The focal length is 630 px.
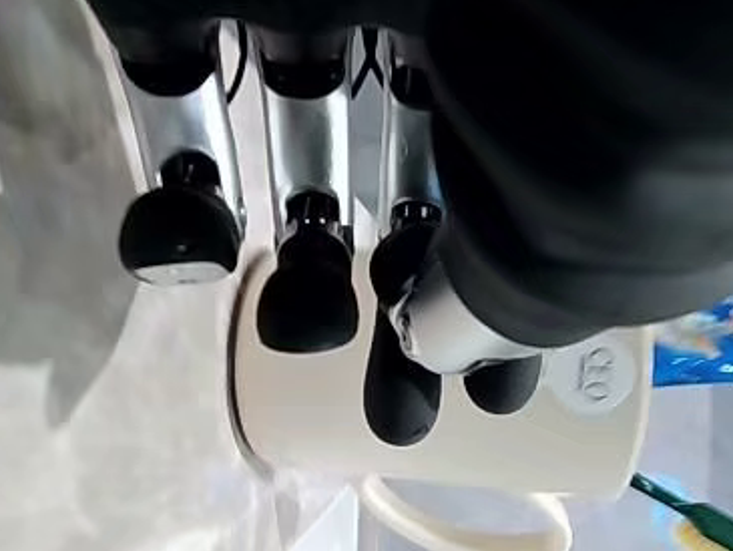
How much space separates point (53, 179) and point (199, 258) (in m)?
0.028

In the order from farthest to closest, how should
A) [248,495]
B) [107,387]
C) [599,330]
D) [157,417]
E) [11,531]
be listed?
[248,495], [157,417], [107,387], [11,531], [599,330]

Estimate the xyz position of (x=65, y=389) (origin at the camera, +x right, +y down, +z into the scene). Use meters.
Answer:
(-0.056, 0.022, 0.119)

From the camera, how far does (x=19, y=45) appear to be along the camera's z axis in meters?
0.108

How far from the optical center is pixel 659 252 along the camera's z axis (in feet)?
0.192

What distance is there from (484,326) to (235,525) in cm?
15.6

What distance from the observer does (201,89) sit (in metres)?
0.124

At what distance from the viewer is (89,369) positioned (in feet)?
0.413

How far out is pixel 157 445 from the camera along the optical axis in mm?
154

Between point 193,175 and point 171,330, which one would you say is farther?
point 171,330

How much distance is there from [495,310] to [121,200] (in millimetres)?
89

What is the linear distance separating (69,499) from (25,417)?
0.023m

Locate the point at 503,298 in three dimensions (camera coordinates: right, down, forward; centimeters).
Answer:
(1.7, 0.3, 7.8)

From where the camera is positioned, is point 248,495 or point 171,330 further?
point 248,495

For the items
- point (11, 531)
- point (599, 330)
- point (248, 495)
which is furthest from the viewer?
point (248, 495)

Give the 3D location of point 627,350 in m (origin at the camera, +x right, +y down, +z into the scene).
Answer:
(0.067, 0.019, 0.155)

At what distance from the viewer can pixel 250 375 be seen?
18.8 cm

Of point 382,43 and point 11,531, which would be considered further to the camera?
point 382,43

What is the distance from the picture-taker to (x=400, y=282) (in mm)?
133

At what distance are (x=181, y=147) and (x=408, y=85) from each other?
0.047 meters

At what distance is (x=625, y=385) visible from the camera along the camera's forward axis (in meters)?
0.154

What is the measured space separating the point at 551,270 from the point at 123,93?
10.3 cm

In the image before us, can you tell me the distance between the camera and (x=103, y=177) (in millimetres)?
131
